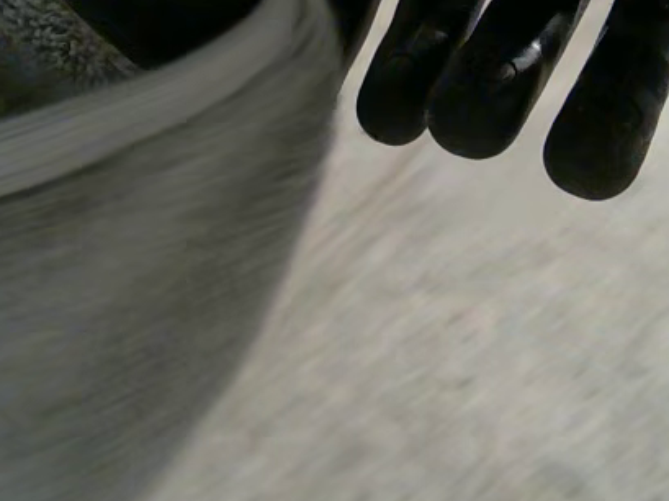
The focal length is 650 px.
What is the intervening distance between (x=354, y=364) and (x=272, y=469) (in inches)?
4.41

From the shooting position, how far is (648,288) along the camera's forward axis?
0.613 meters

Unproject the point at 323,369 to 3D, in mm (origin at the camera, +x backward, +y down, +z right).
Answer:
(-601, 107, -9)

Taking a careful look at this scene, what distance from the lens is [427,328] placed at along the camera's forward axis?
610 millimetres

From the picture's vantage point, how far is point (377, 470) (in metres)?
0.562

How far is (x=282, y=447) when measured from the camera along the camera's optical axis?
574 millimetres

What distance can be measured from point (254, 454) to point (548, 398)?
0.263 m

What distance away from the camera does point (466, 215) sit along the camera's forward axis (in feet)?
2.152

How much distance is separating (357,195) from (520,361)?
232mm

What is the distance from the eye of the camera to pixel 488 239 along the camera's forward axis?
25.36 inches

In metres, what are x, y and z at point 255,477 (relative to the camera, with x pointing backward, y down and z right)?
(-0.566, 0.189, -0.065)

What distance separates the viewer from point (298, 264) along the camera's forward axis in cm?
64.5

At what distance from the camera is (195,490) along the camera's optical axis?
56.5cm

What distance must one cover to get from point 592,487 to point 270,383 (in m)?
0.292

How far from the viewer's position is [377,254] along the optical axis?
25.35 inches

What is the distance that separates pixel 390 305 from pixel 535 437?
175 mm

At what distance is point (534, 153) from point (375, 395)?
31.0 cm

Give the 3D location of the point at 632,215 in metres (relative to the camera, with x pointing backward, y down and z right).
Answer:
(-0.645, -0.036, 0.309)
